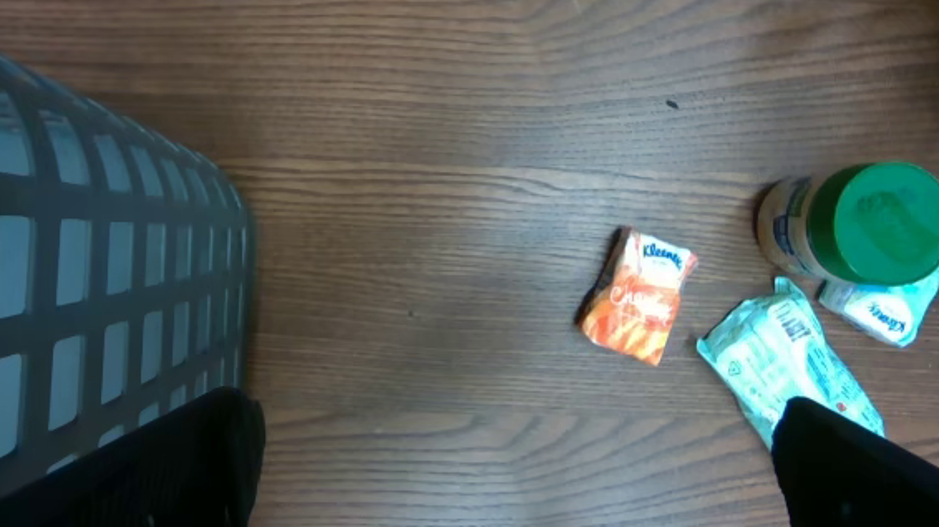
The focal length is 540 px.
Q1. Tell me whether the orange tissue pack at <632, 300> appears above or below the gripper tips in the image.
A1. above

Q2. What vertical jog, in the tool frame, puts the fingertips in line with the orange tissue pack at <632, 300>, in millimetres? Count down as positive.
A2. +110

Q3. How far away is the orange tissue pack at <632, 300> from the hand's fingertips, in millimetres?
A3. 242

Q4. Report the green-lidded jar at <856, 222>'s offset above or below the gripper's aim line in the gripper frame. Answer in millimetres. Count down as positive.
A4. +46

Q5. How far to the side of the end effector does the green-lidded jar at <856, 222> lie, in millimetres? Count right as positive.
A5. +178

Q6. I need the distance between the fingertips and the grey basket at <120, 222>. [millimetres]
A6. 176

